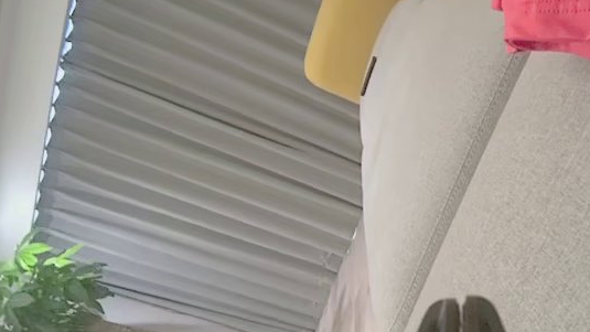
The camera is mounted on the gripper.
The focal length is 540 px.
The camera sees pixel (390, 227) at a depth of 0.78 m.
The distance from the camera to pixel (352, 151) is 4.02 m.
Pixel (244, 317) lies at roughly 4.42 m from the camera.
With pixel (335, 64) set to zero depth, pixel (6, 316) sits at 0.47 m.
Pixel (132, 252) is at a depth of 4.37 m.
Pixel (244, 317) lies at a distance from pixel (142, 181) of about 1.23 m.
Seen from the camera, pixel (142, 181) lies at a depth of 4.22 m.
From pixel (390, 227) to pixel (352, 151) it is 3.26 m.
